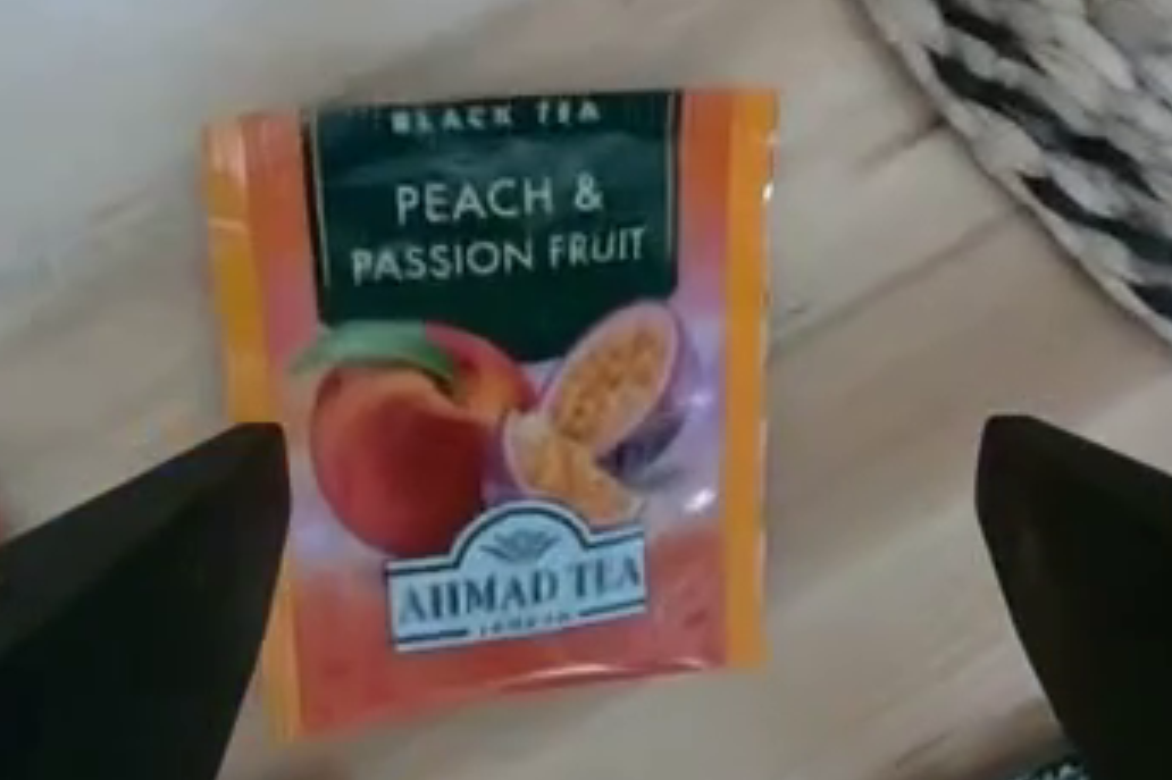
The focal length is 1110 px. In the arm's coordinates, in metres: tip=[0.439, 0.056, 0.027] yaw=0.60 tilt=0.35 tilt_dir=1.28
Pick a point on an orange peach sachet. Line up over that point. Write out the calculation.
Orange peach sachet: pixel (492, 253)
Where the gripper would land: (567, 413)
Gap right in the picture: about -0.010 m
Gap up in the picture: about 0.020 m
Picture right, in the arm's axes = (cos(yaw), sin(yaw)) = (cos(0.60), sin(0.60)) = (0.825, 0.565)
Picture up, in the arm's axes = (-sin(yaw), cos(yaw)) = (-0.565, 0.825)
Move = gap right * picture right + gap up * picture up = -0.010 * (0.825, 0.565) + 0.020 * (-0.565, 0.825) = (-0.020, 0.011) m
New position = tip + move = (0.439, 0.056) + (-0.020, 0.011) = (0.419, 0.067) m
Distance to move = sqrt((-0.020)^2 + 0.011^2) = 0.023 m
Lined up already (within 0.02 m)? 0.023 >= 0.02, so no
